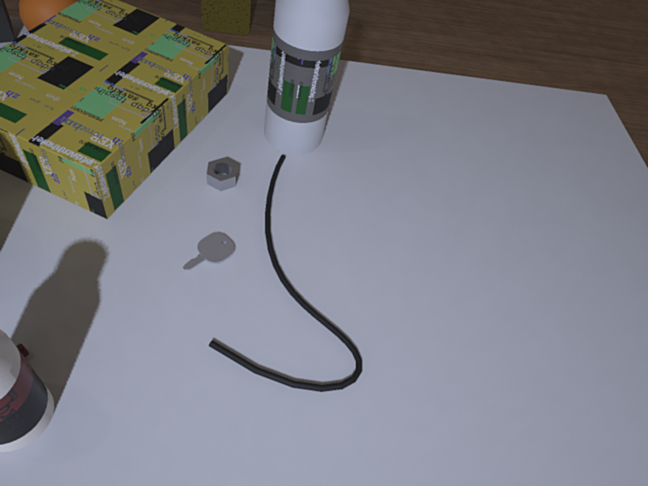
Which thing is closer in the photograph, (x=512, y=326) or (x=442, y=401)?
(x=442, y=401)

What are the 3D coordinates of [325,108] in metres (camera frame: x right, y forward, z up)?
(0.001, 0.469, 0.125)

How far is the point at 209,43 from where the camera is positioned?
0.49 m

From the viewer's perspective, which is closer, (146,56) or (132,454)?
(132,454)

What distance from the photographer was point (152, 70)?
0.45m

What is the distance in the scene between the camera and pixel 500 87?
629 millimetres

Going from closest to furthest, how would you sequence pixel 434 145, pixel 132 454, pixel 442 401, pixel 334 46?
pixel 132 454 → pixel 442 401 → pixel 334 46 → pixel 434 145

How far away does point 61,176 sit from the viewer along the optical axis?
0.40 meters

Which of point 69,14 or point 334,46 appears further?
point 69,14

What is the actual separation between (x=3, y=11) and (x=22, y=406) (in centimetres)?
41.9

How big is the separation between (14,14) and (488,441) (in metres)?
2.07

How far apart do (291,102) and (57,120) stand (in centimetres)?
18.9

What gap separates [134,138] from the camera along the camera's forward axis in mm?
404

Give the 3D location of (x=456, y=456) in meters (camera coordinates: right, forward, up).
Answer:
(0.092, 0.349, -0.148)

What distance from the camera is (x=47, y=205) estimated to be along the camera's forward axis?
0.42 m

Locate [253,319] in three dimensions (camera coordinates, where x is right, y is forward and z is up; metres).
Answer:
(-0.054, 0.385, -0.058)

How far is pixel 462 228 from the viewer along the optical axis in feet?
1.57

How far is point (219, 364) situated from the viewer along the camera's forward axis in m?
0.36

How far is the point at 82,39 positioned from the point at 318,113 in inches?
8.85

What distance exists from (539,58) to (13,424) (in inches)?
93.19

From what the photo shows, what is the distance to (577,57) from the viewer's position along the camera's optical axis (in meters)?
2.24

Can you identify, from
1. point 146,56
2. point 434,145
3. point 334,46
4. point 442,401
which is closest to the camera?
point 442,401

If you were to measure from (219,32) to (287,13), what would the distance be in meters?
1.67
